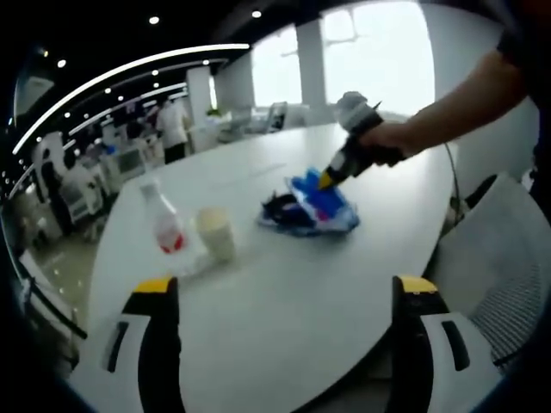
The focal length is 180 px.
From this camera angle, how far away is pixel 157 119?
191.7 centimetres

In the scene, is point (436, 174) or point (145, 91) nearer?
point (436, 174)

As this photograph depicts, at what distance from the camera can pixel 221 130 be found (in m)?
2.889

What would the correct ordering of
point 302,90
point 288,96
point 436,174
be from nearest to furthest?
1. point 436,174
2. point 302,90
3. point 288,96

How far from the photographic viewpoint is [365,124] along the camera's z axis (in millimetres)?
252

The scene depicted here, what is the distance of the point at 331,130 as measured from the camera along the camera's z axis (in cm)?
127.8

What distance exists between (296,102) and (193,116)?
3.278 meters

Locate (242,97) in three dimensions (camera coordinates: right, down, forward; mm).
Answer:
(-1142, -2950, 4435)

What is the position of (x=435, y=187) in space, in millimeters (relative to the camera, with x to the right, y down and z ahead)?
(518, -54, 462)

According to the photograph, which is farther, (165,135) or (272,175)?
(165,135)

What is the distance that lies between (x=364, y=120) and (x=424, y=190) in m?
0.387

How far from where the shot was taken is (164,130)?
2.032m

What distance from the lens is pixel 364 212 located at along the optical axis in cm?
39.7

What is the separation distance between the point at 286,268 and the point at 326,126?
1410 millimetres

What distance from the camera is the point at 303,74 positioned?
8.824 ft

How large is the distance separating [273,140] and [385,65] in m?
2.056

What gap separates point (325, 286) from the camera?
248 millimetres

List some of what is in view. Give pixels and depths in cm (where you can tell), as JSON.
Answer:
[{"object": "white mesh chair", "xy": [499, 275]}, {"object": "black cable", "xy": [277, 212]}, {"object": "paper cup", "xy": [215, 232], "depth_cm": 25.8}, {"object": "red label", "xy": [178, 241], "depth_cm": 23.7}]
